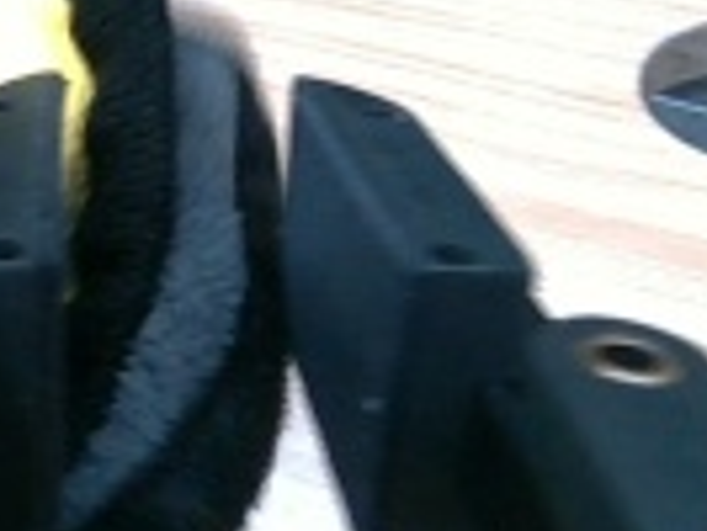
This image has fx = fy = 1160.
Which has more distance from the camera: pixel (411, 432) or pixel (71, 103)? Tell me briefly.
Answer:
Pixel (71, 103) is deeper.
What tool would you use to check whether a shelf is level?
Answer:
A spirit level
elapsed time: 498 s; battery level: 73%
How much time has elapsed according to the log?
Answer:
498 s
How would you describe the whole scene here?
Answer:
Dark, angular gripper parts with small holes fill much of the view, and one at the lower right has a metal-rimmed hole. Between them is a soft, fuzzy item in black and grey, with a strip of yellow near the top left. Behind is a pale, streaky surface like light wood, with part of a rounded grey object at the right edge.
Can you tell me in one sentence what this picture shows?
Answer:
It is a blurry close-up of dark gripper parts beside a folded, fuzzy fabric item in black and grey, over a pale surface with a wood-like grain.
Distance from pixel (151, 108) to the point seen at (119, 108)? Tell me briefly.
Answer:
Just about 0.3 cm.
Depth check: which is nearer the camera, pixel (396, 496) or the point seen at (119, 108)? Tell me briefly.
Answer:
Pixel (396, 496) is nearer the lens.
